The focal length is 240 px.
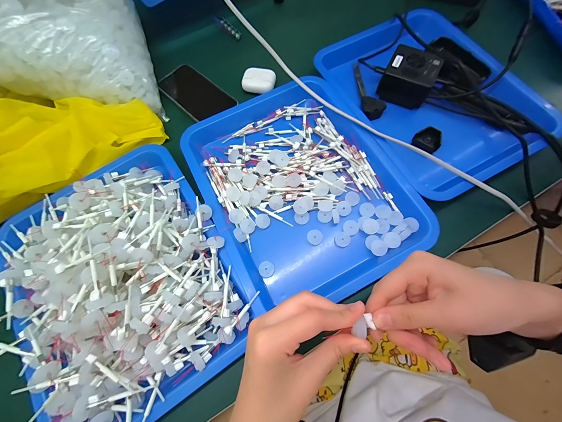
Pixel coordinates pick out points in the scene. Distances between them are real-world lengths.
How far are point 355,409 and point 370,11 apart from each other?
714 mm

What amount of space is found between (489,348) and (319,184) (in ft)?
0.84

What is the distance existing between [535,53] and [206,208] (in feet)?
2.02

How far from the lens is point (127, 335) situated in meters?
0.24

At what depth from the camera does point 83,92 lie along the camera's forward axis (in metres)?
0.37

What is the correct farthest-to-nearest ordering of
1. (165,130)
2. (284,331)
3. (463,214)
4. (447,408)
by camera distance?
(165,130)
(463,214)
(447,408)
(284,331)

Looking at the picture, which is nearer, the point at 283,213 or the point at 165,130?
the point at 283,213

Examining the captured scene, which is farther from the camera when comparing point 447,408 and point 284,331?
point 447,408

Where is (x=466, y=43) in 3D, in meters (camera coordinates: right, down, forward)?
(0.319, -0.287, 0.404)

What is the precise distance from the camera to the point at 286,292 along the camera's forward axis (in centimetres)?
31.1

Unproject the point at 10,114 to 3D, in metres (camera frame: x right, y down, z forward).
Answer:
(-0.373, -0.133, 0.326)

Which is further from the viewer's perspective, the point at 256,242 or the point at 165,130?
the point at 165,130

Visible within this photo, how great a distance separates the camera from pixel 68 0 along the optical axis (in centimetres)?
34.2

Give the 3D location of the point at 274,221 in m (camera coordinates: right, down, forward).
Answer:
(-0.010, 0.015, 0.343)

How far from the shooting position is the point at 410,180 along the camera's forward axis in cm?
32.7

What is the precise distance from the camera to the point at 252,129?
1.301ft

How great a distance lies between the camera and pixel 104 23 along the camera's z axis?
1.172 ft

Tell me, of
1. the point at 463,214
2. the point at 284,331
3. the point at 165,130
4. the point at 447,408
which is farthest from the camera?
the point at 165,130

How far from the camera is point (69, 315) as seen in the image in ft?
0.74

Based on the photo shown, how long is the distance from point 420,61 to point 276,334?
446mm

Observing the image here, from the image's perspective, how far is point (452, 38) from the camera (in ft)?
1.35

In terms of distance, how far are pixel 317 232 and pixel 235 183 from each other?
0.14 m

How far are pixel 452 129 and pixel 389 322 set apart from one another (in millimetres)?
382
